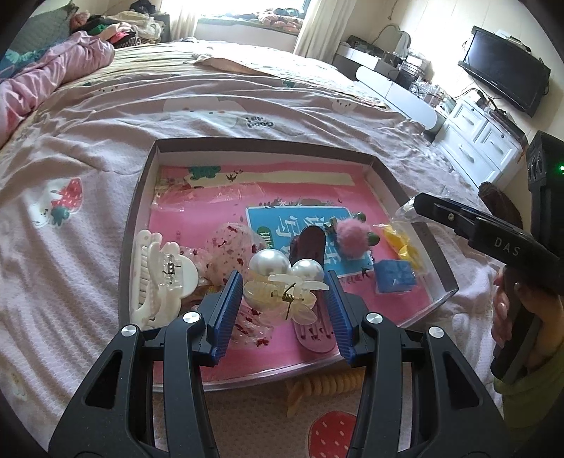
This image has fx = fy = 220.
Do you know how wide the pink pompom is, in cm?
2.9

